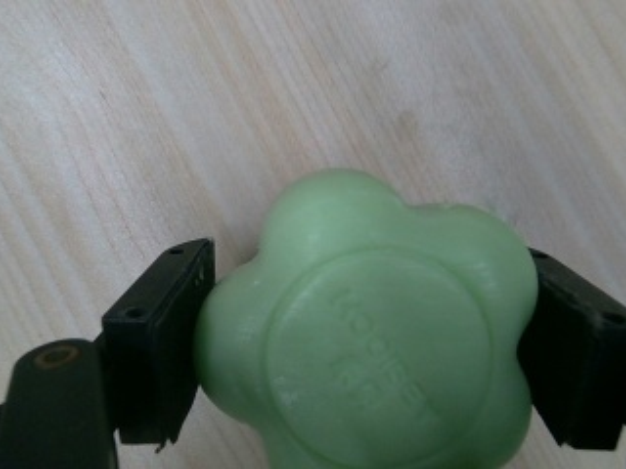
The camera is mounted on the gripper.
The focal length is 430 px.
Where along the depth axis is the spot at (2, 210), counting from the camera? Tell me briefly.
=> Looks like 11.0 centimetres.
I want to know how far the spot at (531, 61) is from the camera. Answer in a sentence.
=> The spot at (531, 61) sits about 11.3 centimetres away.
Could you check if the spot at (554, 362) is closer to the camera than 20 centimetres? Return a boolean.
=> True
